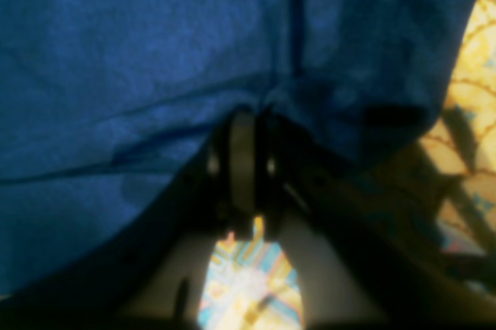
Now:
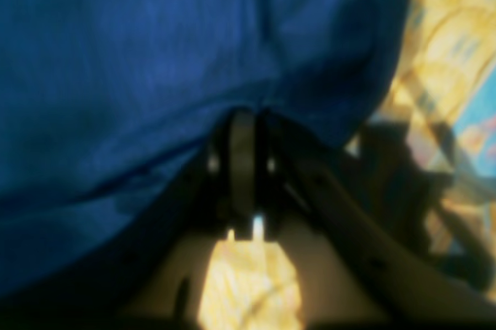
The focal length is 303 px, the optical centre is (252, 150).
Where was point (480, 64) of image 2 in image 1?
out of view
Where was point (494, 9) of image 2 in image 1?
out of view
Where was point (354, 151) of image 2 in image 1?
hidden
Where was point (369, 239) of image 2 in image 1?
on the gripper
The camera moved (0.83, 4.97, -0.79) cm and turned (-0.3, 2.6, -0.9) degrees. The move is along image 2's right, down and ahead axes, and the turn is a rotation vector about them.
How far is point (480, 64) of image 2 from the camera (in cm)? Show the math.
Match in image 1: out of view, so can't triangulate
Depth: about 14.5 cm
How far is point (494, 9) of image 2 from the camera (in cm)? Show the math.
Match in image 1: out of view, so can't triangulate
Depth: about 14.2 cm
